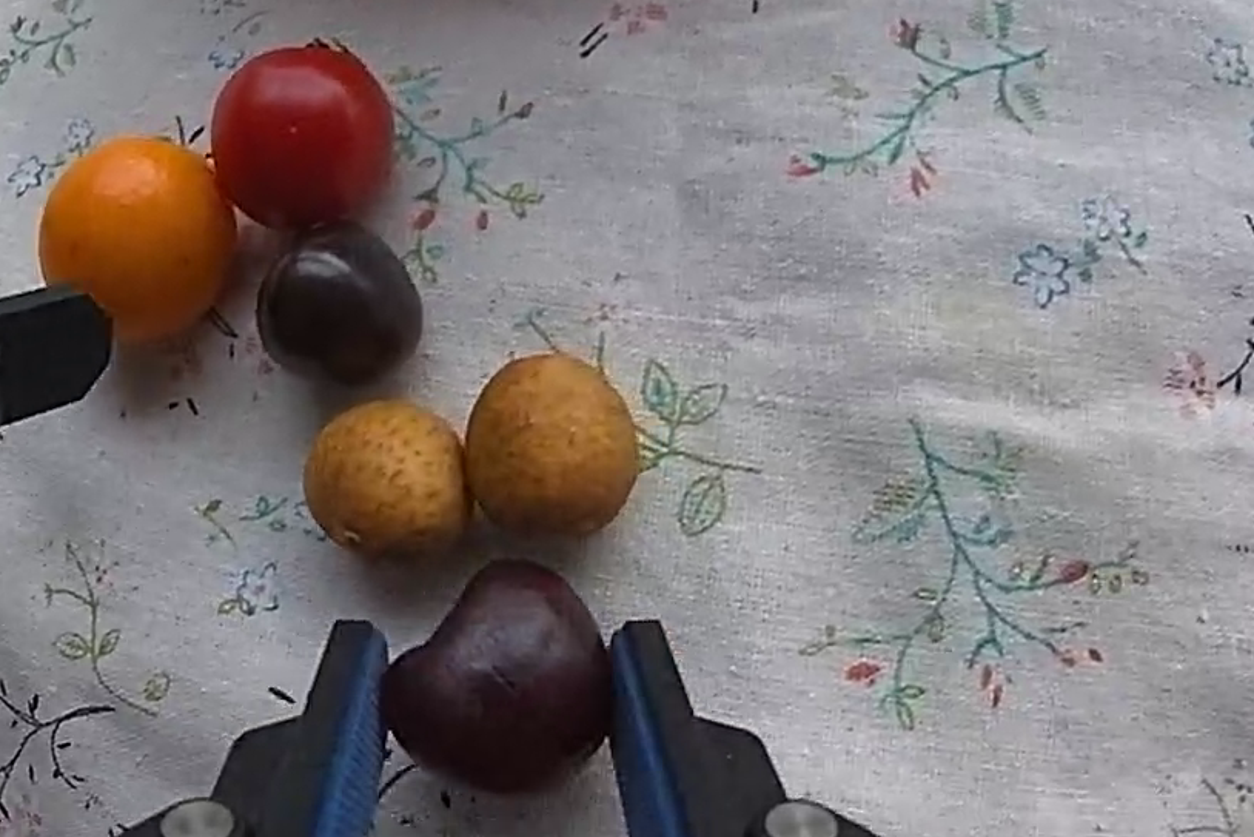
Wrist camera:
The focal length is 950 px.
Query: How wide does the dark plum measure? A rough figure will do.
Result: ~1 inch
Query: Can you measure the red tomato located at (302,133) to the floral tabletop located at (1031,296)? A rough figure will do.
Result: ~5 inches
